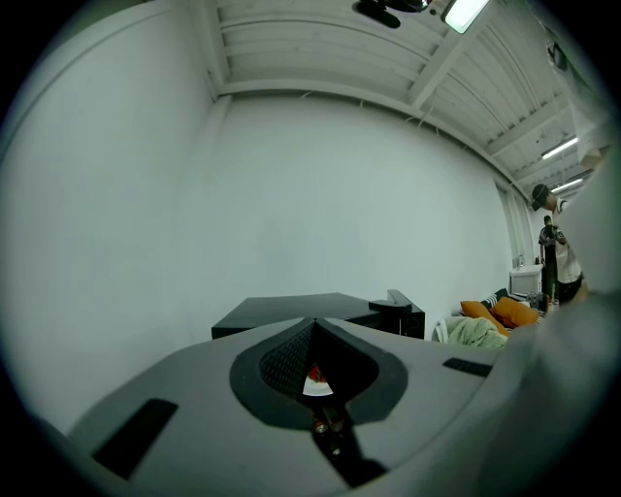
distant one of the spot at pixel [200, 294], the spot at pixel [386, 121]: spot at pixel [386, 121]
the spot at pixel [319, 236] → the spot at pixel [362, 202] length (centimetres): 38
camera-to-spot at pixel [266, 189] distance (centimetres): 86
